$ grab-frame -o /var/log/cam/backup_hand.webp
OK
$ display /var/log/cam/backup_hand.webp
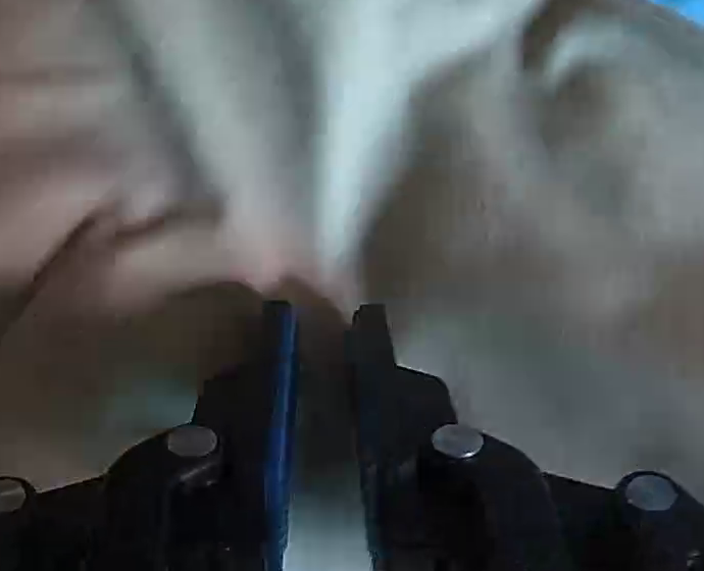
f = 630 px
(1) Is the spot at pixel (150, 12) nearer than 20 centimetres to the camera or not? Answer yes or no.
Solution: yes
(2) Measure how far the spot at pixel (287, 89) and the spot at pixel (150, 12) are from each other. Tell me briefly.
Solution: Looks like 5.1 centimetres.
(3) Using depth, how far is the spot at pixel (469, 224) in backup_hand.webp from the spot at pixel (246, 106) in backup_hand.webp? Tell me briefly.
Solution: ~6.0 centimetres
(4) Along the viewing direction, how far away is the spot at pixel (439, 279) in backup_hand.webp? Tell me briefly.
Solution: It's roughly 13.1 centimetres from the lens.
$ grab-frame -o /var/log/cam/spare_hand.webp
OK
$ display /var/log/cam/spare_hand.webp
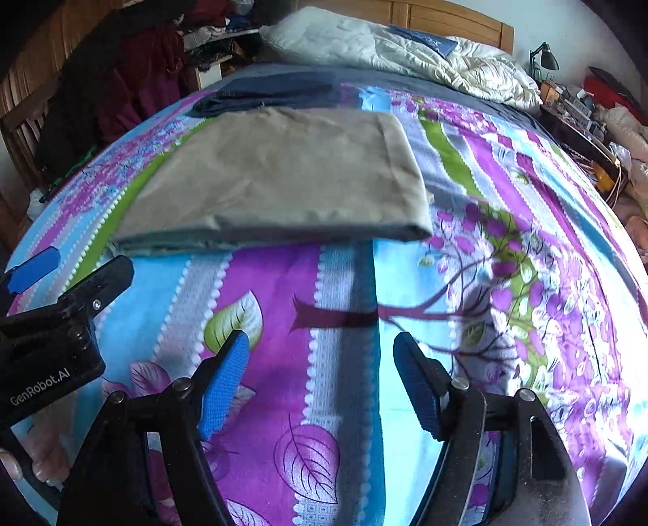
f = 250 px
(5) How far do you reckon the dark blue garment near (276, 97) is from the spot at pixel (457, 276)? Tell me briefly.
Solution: roughly 47.2 centimetres
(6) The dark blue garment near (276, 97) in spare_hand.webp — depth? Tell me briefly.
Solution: Maybe 41.1 centimetres.
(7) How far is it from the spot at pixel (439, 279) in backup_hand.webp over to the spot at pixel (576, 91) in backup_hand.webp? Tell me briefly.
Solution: Best guess: 5.9 centimetres.
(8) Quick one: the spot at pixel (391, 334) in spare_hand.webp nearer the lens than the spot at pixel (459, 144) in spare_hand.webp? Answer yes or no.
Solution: yes
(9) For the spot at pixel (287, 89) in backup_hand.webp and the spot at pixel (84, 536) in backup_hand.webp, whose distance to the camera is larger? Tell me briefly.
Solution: The spot at pixel (287, 89) in backup_hand.webp sits farther back.
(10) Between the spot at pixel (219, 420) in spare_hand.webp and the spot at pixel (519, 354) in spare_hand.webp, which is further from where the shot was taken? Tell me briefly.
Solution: The spot at pixel (519, 354) in spare_hand.webp, by depth.
